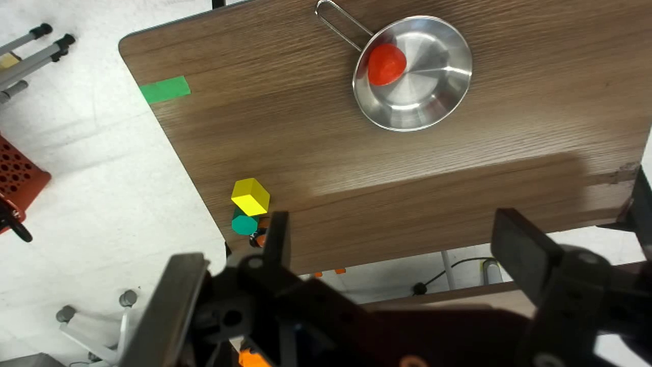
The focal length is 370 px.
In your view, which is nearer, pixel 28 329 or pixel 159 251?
pixel 159 251

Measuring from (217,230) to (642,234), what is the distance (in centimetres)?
130.6

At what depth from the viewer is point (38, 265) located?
1646 mm

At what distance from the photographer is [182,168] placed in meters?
1.297

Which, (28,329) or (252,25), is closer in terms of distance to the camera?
(252,25)

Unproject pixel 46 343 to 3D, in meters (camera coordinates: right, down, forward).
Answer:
(-1.515, 0.871, 2.031)

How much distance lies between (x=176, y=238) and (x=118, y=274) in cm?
40.9

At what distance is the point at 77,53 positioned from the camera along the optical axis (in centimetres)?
104.8

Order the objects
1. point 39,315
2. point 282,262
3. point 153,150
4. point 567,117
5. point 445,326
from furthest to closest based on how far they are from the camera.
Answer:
point 39,315 > point 153,150 > point 567,117 > point 282,262 > point 445,326

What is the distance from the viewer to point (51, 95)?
1123mm

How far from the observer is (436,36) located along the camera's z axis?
1.363 ft

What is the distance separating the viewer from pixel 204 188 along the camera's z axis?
54.8cm

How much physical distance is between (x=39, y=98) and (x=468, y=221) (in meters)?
1.257

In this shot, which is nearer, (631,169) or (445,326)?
(445,326)

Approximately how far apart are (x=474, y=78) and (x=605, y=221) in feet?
1.153

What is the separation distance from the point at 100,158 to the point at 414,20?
123.0cm

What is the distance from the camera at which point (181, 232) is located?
59.52 inches

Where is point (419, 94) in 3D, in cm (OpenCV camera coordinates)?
(11.7, -11.0, 45.9)

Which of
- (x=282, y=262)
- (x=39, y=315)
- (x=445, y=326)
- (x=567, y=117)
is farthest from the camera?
(x=39, y=315)

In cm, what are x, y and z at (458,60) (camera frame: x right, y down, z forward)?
(15.2, -14.0, 42.7)

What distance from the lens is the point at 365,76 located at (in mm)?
439

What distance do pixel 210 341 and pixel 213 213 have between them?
48.8cm

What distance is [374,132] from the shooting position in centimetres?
49.3
